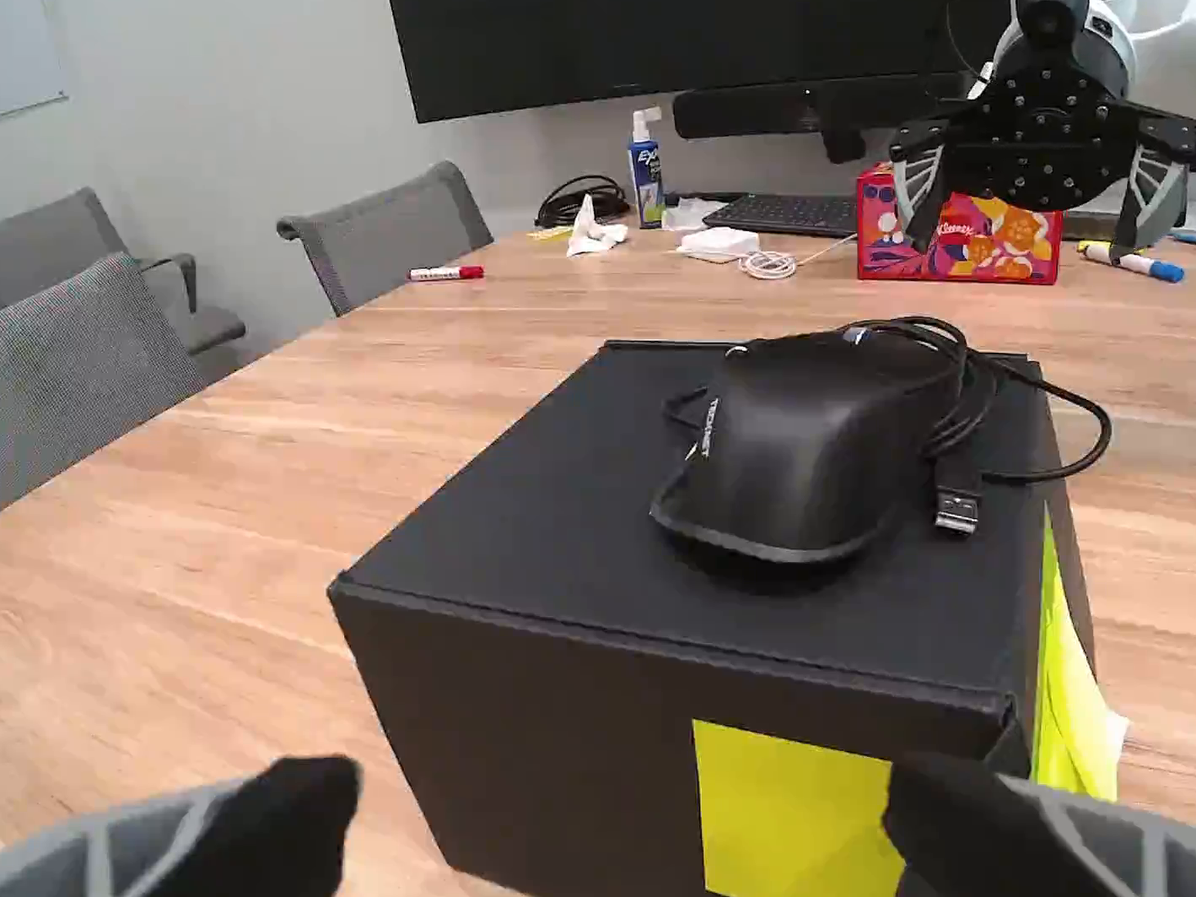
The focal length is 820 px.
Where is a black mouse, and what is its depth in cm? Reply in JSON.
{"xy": [817, 424], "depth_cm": 23.1}
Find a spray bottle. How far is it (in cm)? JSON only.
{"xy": [645, 168], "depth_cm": 132.3}
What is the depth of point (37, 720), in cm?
47.4
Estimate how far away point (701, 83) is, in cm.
130.1
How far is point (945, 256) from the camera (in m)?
0.913
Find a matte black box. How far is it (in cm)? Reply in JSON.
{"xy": [540, 645], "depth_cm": 23.5}
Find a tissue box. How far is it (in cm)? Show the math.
Location: (990, 238)
Edge pixels: (856, 219), (1060, 226)
Size in the image = √((1060 - 856)² + (226 - 219)²) = 204 px
True size ≈ 22.3 cm
Depth = focal length · true size / size in the image = 820 · 22.3 / 204 = 89.6 cm
